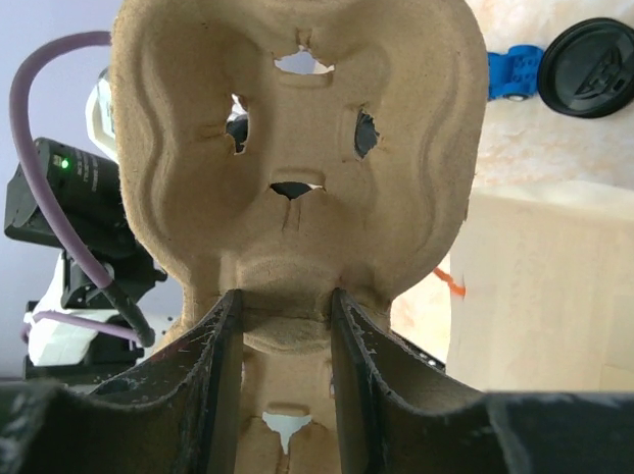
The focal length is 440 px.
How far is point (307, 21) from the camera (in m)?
0.130
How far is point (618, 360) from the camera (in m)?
0.431
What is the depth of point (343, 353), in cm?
9.5
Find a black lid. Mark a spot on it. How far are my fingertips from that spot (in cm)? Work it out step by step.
Where the fingertips would meet: pixel (290, 293), depth ≈ 14.9 cm
Black lid: pixel (595, 65), depth ≈ 43.1 cm
Forward = object depth - fingertip depth = 43.1 - 14.9 = 28.2 cm
Right of the fingertips ≈ 29.4 cm
Down from the fingertips ≈ -18.5 cm
Straight-line distance = sqrt(forward^2 + right^2 + down^2) = sqrt(28.2^2 + 29.4^2 + (-18.5)^2) = 44.7 cm
